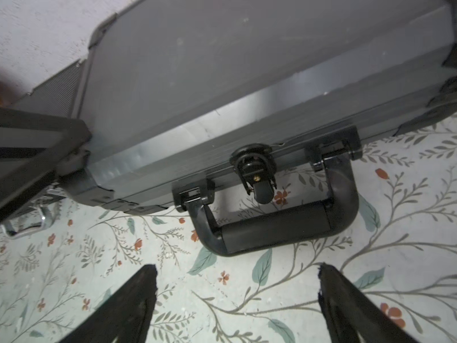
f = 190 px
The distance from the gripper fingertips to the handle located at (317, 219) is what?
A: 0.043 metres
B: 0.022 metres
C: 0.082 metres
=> C
